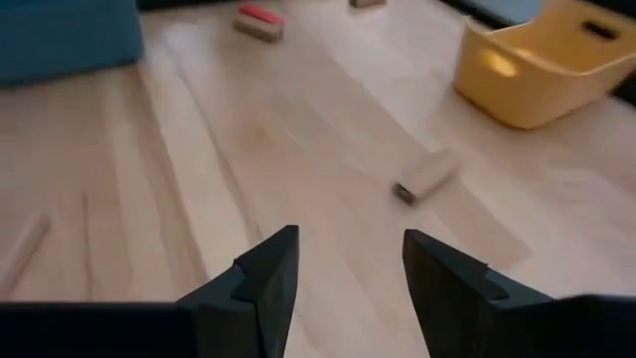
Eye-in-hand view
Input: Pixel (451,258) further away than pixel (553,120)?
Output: no
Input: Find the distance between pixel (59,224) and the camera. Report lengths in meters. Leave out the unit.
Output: 0.248
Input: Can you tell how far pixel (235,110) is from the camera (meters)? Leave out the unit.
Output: 0.357
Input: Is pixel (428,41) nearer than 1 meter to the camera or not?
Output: yes
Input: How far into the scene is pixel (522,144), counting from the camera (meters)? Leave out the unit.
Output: 0.354
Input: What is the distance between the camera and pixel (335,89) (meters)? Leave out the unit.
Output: 0.399
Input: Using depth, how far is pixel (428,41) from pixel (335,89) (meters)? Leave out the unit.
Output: 0.217
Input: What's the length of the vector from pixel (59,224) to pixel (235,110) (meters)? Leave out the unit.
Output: 0.190
